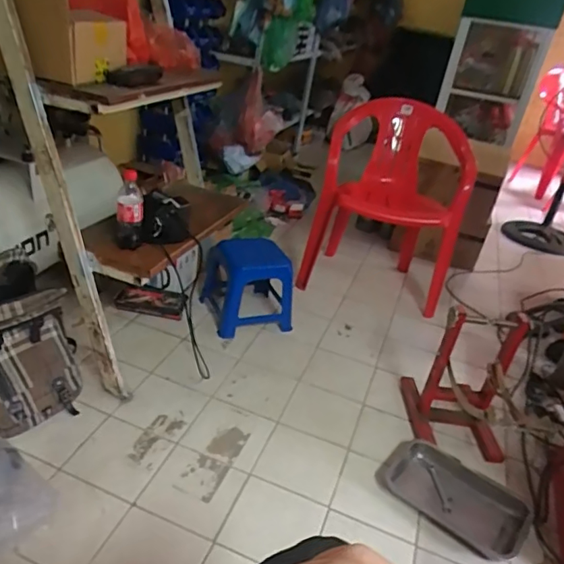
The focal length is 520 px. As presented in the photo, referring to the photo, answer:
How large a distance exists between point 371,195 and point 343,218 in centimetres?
13.5

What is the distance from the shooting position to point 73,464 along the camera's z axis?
1.149 metres

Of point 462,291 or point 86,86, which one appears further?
point 462,291

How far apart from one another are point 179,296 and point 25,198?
0.597 metres

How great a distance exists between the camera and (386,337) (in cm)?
177.3

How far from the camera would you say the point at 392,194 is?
2.057 metres

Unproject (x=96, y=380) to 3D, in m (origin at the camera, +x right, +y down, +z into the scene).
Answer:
(-0.494, 0.261, 1.352)

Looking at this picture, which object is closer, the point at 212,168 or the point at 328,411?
the point at 328,411

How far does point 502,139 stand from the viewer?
87.54 inches

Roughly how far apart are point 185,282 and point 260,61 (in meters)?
1.022

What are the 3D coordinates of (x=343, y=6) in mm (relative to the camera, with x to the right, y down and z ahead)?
(294, -1339, 2574)

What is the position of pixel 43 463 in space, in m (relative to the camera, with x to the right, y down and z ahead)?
(-0.533, 0.407, 1.128)

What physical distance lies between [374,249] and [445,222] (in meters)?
0.551

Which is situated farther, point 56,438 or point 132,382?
point 132,382

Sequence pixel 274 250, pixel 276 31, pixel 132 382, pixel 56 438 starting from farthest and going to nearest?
pixel 276 31, pixel 274 250, pixel 132 382, pixel 56 438

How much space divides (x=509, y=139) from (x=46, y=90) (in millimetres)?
1856

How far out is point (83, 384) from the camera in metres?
1.333

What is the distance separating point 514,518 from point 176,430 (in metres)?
0.804

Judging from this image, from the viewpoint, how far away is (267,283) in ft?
6.212

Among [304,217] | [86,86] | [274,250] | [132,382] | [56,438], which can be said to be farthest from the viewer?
[304,217]

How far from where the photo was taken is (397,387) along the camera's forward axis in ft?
5.136

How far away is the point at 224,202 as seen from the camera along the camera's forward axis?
157.7 cm

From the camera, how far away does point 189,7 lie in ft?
6.545
